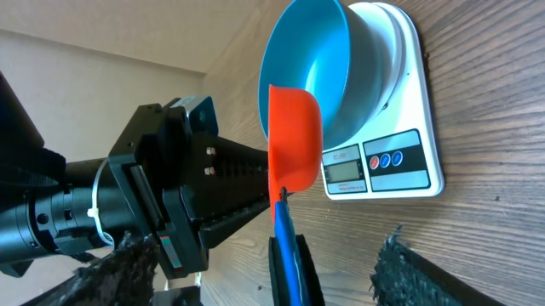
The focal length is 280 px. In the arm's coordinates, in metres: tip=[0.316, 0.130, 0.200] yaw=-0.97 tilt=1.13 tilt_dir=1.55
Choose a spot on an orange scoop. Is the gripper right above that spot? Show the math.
Orange scoop: at (294, 109)
Going straight down, the gripper lands at: (523, 219)
Gap right in the image ≈ -0.026 m
Gap up in the image ≈ 0.061 m
Image right, in the arm's axes = (cos(yaw), sin(yaw)) = (cos(-0.97), sin(-0.97)) = (0.565, -0.825)
Image up, in the arm's axes = (-sin(yaw), cos(yaw)) = (0.825, 0.565)
Move = gap right × image right + gap up × image up = -0.026 × (0.565, -0.825) + 0.061 × (0.825, 0.565) = (0.036, 0.056) m
Target = tip + move = (0.316, 0.130) + (0.036, 0.056) = (0.352, 0.186) m
Length of the move = √(0.036² + 0.056²) = 0.067 m
Lined up (within 0.02 m)? 0.067 ≥ 0.02, so no
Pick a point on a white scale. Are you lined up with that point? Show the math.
White scale: at (383, 166)
Going straight down, the gripper lands at: (523, 219)
Gap right in the image ≈ -0.104 m
Gap up in the image ≈ 0.045 m
Image right, in the arm's axes = (cos(yaw), sin(yaw)) = (cos(-0.97), sin(-0.97)) = (0.565, -0.825)
Image up, in the arm's axes = (-sin(yaw), cos(yaw)) = (0.825, 0.565)
Move = gap right × image right + gap up × image up = -0.104 × (0.565, -0.825) + 0.045 × (0.825, 0.565) = (-0.022, 0.111) m
Target = tip + move = (0.316, 0.130) + (-0.022, 0.111) = (0.294, 0.241) m
Length of the move = √((-0.022)² + 0.111²) = 0.113 m
Lined up (within 0.02 m)? 0.113 ≥ 0.02, so no
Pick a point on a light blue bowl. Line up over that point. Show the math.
Light blue bowl: at (322, 54)
Going straight down, the gripper lands at: (523, 219)
Gap right in the image ≈ -0.162 m
Gap up in the image ≈ 0.183 m
Image right, in the arm's axes = (cos(yaw), sin(yaw)) = (cos(-0.97), sin(-0.97)) = (0.565, -0.825)
Image up, in the arm's axes = (-sin(yaw), cos(yaw)) = (0.825, 0.565)
Move = gap right × image right + gap up × image up = -0.162 × (0.565, -0.825) + 0.183 × (0.825, 0.565) = (0.059, 0.237) m
Target = tip + move = (0.316, 0.130) + (0.059, 0.237) = (0.375, 0.367) m
Length of the move = √(0.059² + 0.237²) = 0.244 m
Lined up already (within 0.02 m)? 0.244 ≥ 0.02, so no
